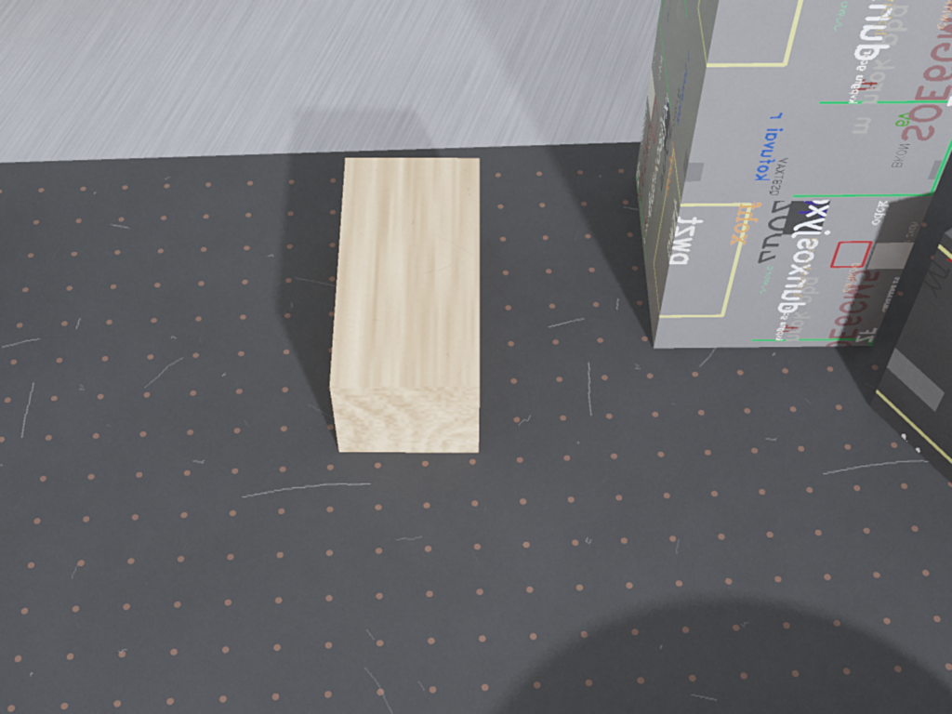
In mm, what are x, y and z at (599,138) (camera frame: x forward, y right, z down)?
(516, 44, -78)

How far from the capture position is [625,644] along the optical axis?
0.407 meters

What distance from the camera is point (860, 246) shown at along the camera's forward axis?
1.385 ft

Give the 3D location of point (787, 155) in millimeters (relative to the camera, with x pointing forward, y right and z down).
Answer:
(389, 84, -54)

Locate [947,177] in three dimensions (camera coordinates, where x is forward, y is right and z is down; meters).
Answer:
(0.506, 0.166, -0.063)

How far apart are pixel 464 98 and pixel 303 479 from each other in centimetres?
16.7

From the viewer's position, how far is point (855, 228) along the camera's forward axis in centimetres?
41.5

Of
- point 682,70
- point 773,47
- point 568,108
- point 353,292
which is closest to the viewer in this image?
point 773,47

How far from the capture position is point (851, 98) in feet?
1.218

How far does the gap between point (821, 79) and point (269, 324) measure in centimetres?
19.5

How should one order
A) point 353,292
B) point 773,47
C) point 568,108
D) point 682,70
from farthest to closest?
point 568,108, point 353,292, point 682,70, point 773,47

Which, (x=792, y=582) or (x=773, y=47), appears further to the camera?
(x=792, y=582)

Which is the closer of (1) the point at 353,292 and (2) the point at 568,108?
(1) the point at 353,292

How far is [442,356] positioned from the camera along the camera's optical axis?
41.7 cm

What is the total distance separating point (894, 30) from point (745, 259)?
3.65 inches

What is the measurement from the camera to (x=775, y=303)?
0.444 metres

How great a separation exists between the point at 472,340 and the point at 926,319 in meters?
0.129

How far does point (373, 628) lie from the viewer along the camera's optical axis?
40.9cm

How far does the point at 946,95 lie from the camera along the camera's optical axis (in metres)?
0.371

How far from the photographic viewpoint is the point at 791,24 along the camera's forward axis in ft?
1.149

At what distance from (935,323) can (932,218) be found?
10.4 cm

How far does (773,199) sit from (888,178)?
0.103ft
